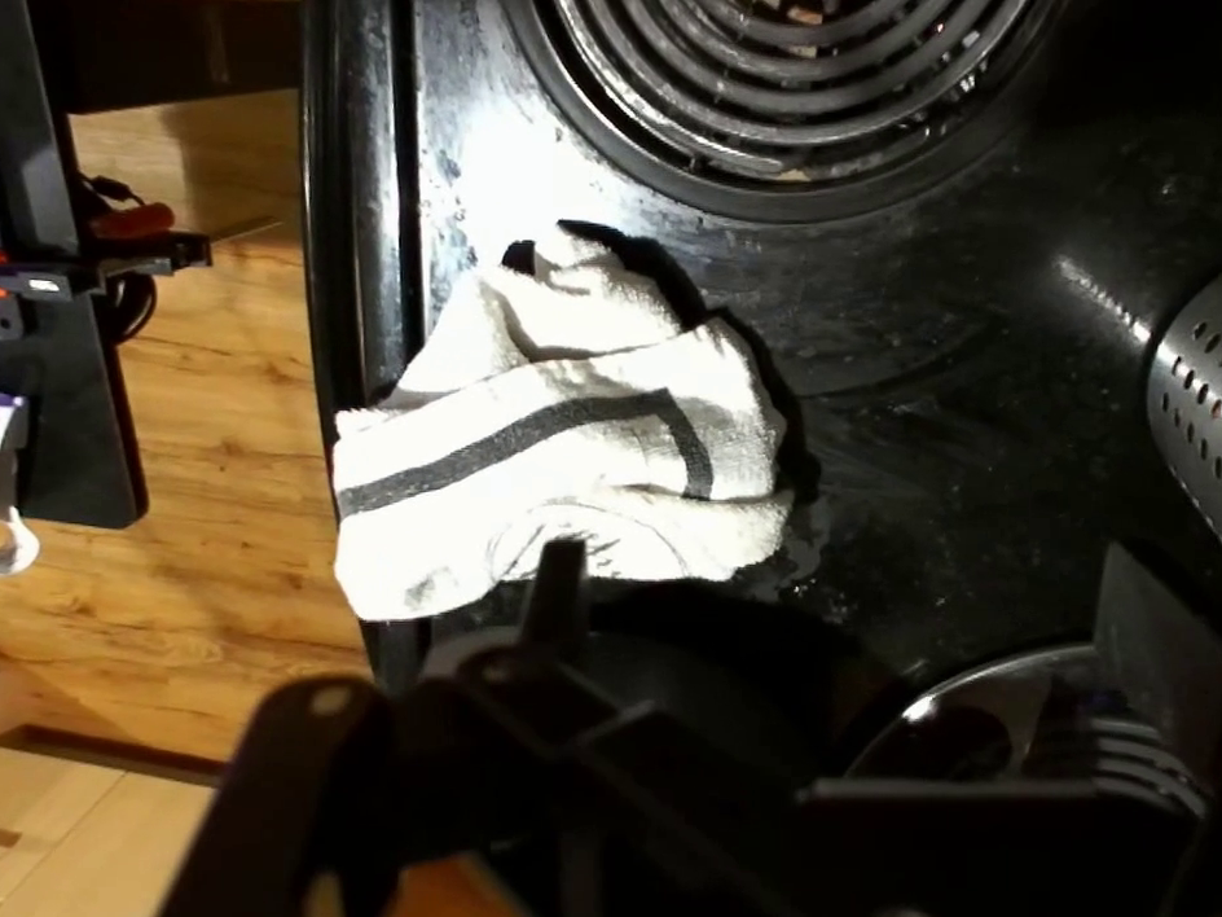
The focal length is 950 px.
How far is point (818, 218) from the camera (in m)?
0.39
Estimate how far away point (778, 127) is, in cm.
36.8
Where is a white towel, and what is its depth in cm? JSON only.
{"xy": [579, 422], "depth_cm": 37.2}
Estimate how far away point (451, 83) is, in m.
0.39
